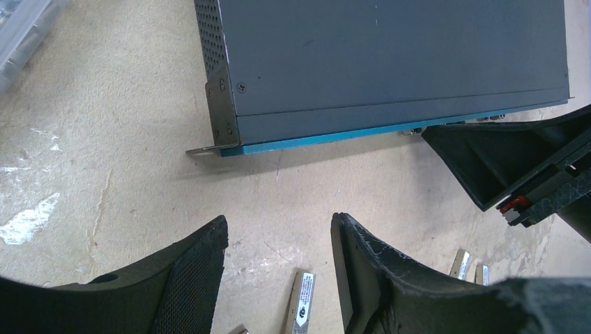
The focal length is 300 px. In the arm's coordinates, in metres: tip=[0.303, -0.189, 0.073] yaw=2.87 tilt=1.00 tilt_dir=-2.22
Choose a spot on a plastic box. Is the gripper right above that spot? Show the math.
Plastic box: pixel (27, 15)
Spot straight below the gripper: (241, 209)
Offset right in the image ~ -0.105 m
Offset up in the image ~ 0.084 m
Image right, in the arm's axes = (cos(yaw), sin(yaw)) = (cos(2.87), sin(2.87)) = (-0.963, 0.268)
Image up, in the arm's axes = (-sin(yaw), cos(yaw)) = (-0.268, -0.963)
Move = offset right * image right + offset up * image up = -0.105 * (-0.963, 0.268) + 0.084 * (-0.268, -0.963) = (0.079, -0.109) m
Target = tip + move = (0.303, -0.189) + (0.079, -0.109) = (0.382, -0.298) m
Length of the move = sqrt(0.079**2 + (-0.109)**2) = 0.135 m
Lined up (within 0.02 m)? 0.135 >= 0.02, so no
